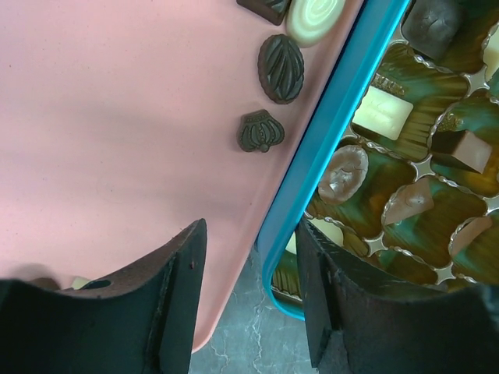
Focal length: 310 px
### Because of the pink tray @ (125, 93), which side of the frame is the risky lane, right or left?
Left.

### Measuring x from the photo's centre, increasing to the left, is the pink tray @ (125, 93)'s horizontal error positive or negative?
Positive.

